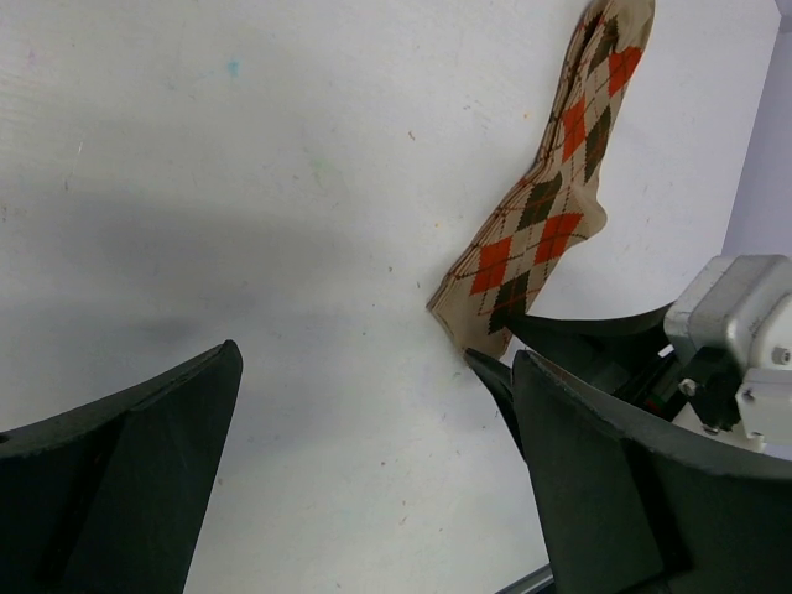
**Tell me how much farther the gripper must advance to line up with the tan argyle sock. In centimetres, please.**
20

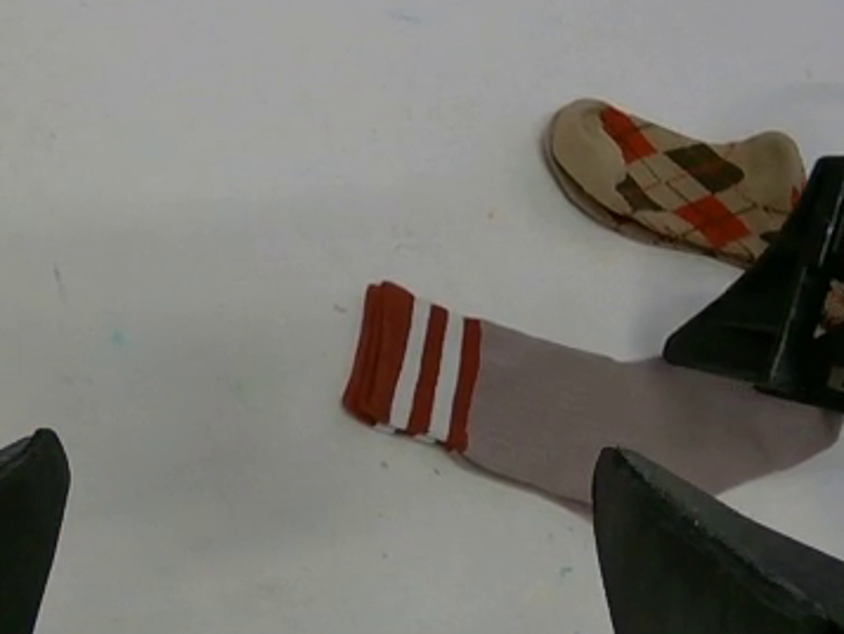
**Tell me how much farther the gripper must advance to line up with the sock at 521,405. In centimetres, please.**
19

